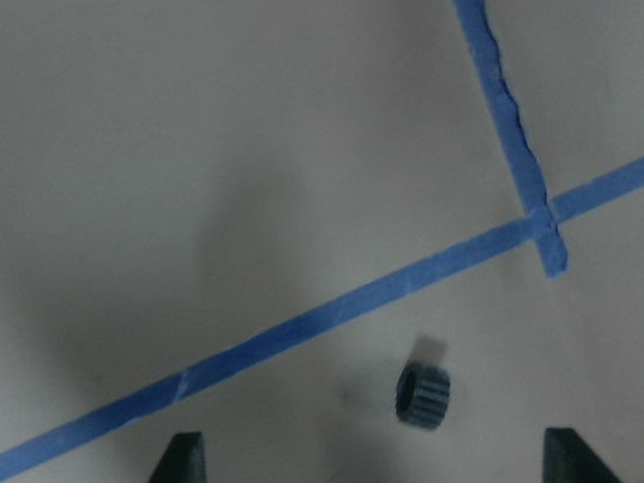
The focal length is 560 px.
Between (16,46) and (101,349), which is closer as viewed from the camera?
(16,46)

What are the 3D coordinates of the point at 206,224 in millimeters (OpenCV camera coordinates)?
(-38, -6, 186)

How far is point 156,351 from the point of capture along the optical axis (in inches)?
7.67

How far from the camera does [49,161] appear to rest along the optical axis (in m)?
0.177

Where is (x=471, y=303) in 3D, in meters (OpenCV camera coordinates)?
(0.054, 0.022, 0.200)

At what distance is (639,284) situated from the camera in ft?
0.668

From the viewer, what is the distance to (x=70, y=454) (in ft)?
0.661

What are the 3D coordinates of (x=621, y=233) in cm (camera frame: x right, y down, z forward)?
(10.7, -0.3, 19.8)

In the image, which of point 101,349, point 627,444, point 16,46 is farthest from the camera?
point 627,444

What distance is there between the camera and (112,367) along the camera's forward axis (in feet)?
0.640

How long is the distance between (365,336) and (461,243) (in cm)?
4.7

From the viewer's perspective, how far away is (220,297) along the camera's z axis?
0.630 ft

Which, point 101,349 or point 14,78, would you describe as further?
point 101,349

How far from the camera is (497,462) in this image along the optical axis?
216mm

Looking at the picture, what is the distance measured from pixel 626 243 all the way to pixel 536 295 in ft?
0.121

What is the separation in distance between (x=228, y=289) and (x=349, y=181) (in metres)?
0.056

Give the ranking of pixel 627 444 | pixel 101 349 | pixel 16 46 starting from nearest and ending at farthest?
1. pixel 16 46
2. pixel 101 349
3. pixel 627 444

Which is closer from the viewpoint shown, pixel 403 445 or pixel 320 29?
pixel 320 29

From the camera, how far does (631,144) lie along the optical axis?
19.1 cm

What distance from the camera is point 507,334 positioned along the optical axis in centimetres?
20.4

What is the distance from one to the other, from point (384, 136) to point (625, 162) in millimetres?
86

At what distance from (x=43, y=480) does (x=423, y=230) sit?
0.165 m

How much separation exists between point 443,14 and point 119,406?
0.173 m
